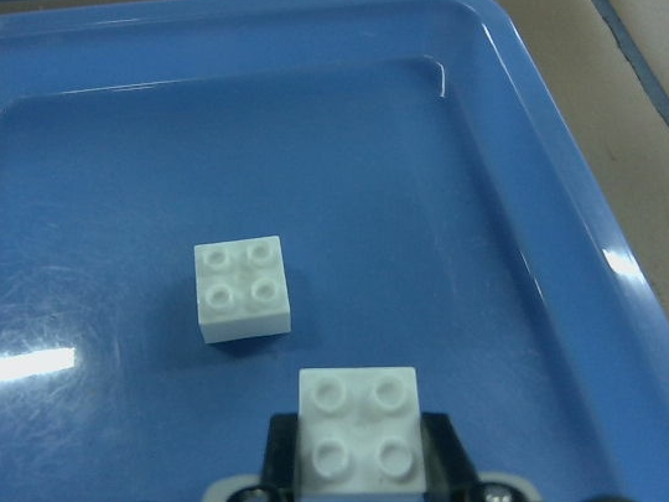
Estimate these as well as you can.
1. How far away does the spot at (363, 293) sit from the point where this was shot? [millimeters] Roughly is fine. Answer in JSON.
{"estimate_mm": 229}
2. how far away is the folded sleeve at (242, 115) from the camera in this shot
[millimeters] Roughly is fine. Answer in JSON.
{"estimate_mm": null}
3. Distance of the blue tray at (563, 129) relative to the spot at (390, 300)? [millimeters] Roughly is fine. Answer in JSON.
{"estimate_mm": 99}
